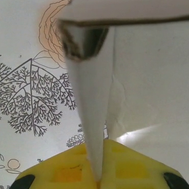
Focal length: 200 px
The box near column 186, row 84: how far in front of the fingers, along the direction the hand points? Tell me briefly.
I'd say 3.8 centimeters.
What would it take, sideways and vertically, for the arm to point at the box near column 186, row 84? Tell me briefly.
5.3 centimeters to the right and 1.6 centimeters up should do it.
